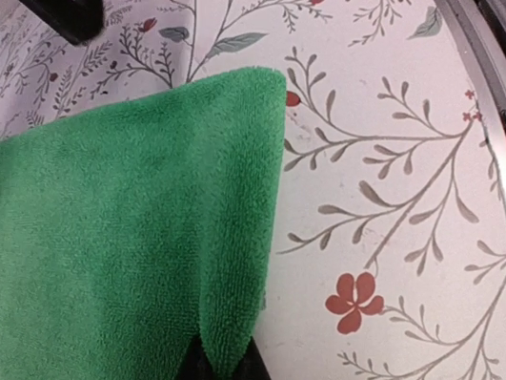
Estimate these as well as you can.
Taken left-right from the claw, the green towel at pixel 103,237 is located 5 cm left.
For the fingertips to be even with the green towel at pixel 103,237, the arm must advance 3 cm.
